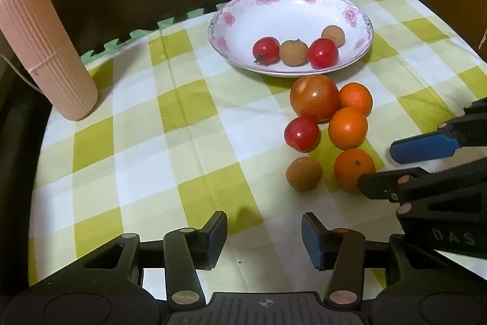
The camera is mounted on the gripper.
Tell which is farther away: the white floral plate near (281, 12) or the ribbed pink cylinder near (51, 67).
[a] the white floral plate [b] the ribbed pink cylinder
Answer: a
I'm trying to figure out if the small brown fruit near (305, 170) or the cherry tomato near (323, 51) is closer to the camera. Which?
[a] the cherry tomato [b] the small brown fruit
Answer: b
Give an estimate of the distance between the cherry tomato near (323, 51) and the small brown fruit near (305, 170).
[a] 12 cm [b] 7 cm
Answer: a
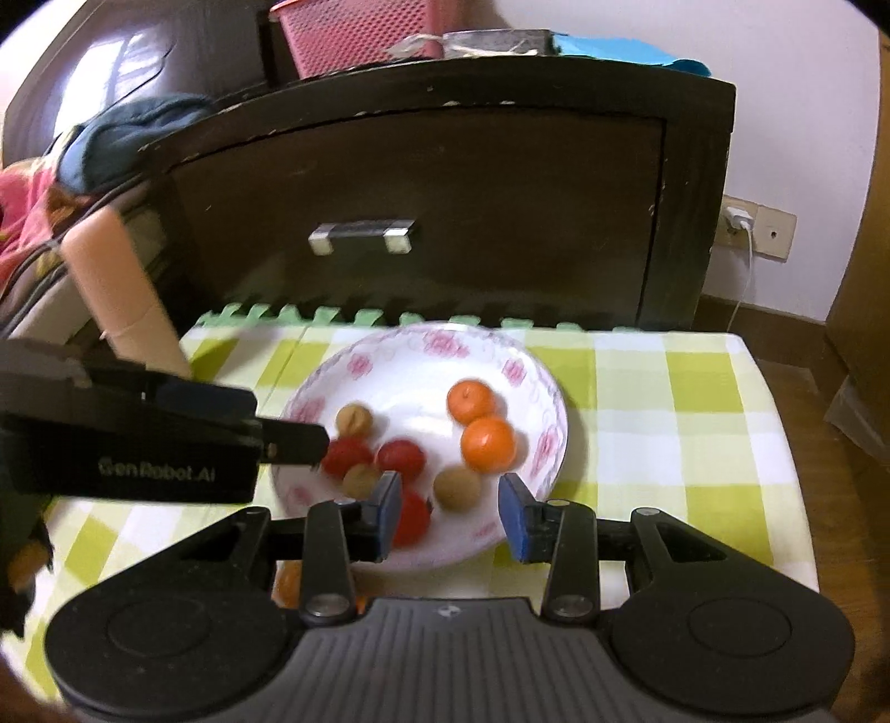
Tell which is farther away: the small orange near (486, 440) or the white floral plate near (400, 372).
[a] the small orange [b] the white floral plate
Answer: b
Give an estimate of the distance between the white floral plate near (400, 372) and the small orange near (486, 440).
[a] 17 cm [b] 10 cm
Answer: b
